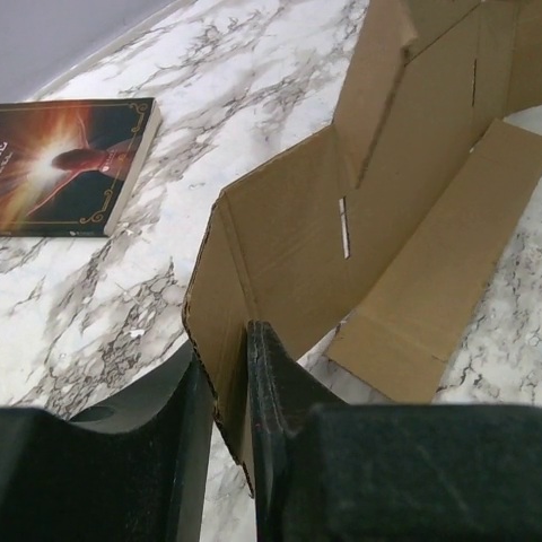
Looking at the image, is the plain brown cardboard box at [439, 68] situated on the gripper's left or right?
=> right
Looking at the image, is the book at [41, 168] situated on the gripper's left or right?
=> left
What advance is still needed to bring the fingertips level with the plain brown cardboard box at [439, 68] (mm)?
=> 128 millimetres
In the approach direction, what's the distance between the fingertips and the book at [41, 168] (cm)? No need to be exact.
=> 22 centimetres
